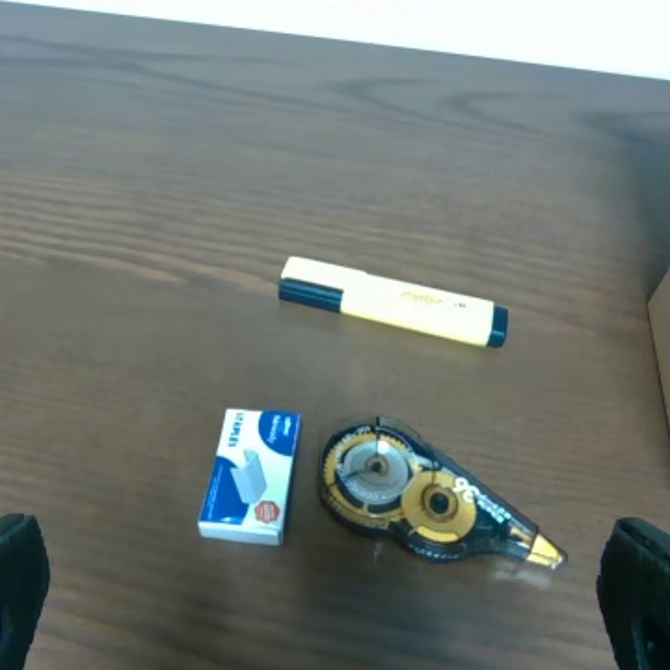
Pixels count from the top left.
required jaw opening for the highlighter: 2 cm.
length estimate for the highlighter: 12 cm.
the highlighter distance from viewpoint: 31 cm.
